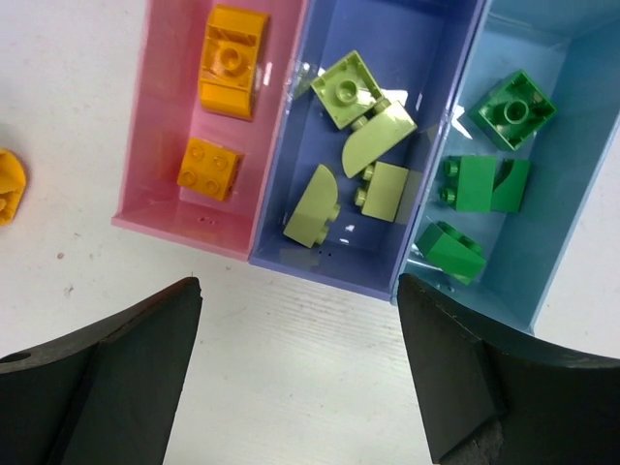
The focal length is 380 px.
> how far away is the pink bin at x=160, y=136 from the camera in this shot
22 cm from the camera.
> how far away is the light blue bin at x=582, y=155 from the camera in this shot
That's 19 cm.
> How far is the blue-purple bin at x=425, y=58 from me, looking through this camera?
About 23 cm.
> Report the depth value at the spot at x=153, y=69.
19 cm or so.
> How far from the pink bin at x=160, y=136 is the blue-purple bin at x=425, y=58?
Best guess: 16 cm.
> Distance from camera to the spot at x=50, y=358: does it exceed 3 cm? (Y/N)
Y
